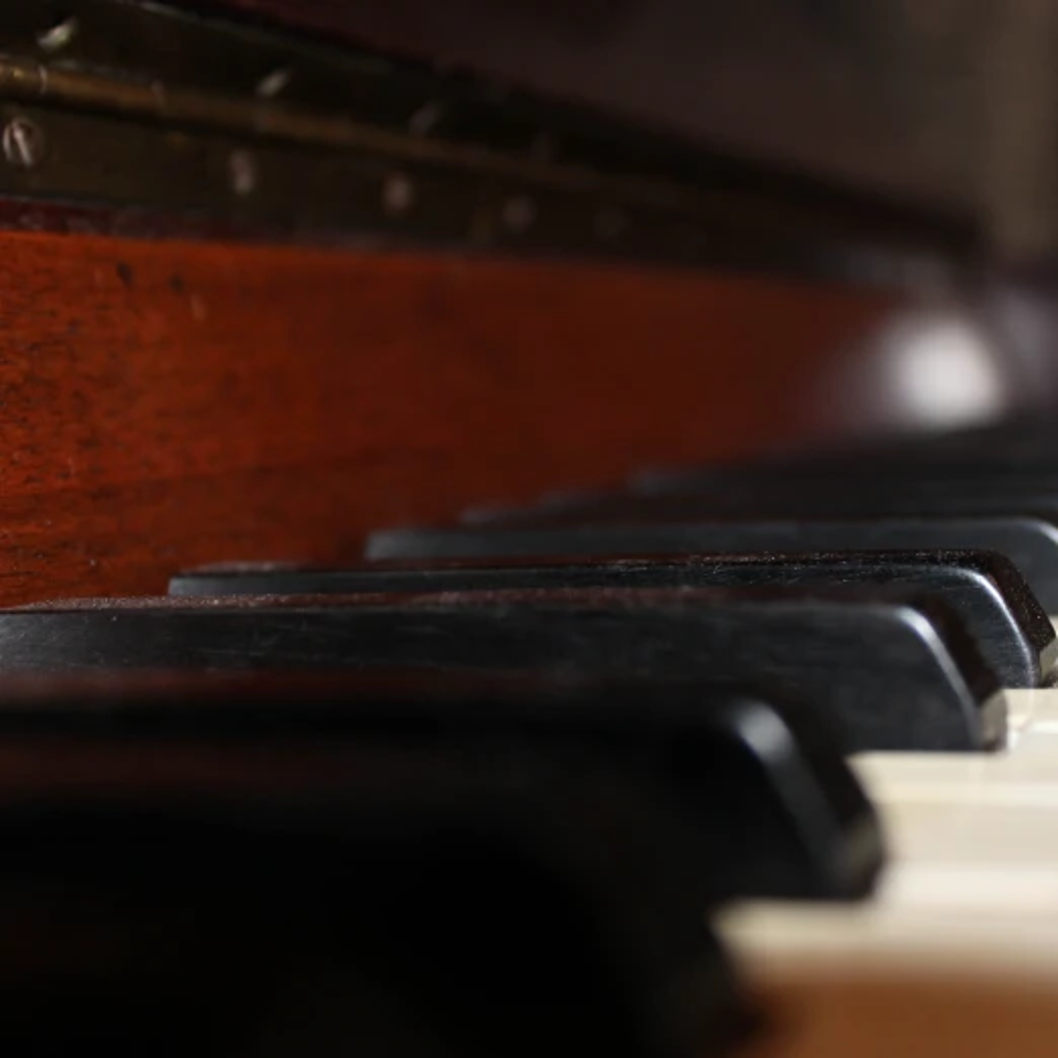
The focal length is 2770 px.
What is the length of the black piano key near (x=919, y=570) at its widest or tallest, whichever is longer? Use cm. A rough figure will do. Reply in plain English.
The span of the black piano key near (x=919, y=570) along its longest direction is 8 centimetres.

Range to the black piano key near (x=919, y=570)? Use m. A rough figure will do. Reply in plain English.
The depth of the black piano key near (x=919, y=570) is 0.27 metres.

